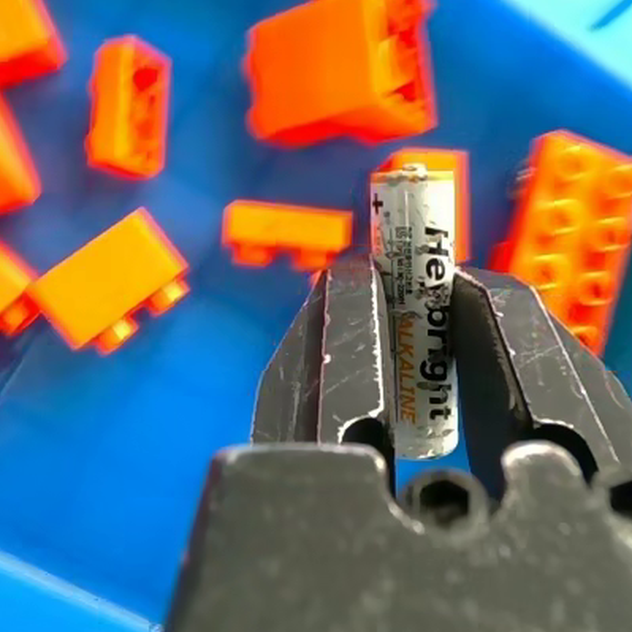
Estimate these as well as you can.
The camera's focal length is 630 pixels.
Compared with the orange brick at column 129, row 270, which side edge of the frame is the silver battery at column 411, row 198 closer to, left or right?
Right.
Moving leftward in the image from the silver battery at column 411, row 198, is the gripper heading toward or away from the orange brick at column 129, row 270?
Toward.
